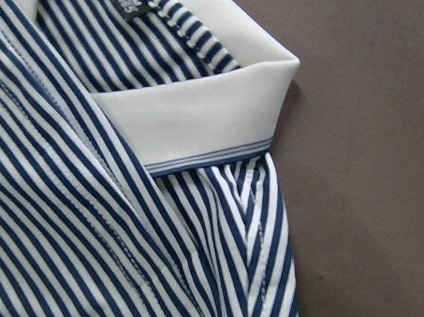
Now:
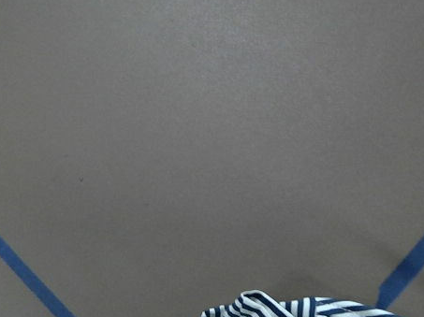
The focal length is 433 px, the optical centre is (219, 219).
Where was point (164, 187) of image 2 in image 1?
out of view
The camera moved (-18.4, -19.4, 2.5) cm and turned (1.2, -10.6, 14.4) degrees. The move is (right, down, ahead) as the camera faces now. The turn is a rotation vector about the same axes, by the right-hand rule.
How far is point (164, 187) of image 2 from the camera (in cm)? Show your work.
In image 1: out of view, so can't triangulate
Depth ≈ 26.5 cm
